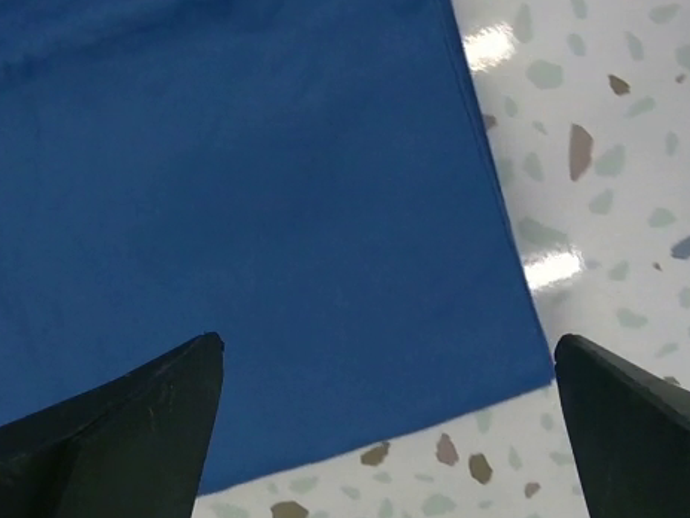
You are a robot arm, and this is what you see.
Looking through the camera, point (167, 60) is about twenty-eight centimetres away.
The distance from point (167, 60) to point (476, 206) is sixteen centimetres.
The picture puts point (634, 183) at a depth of twenty-nine centimetres.
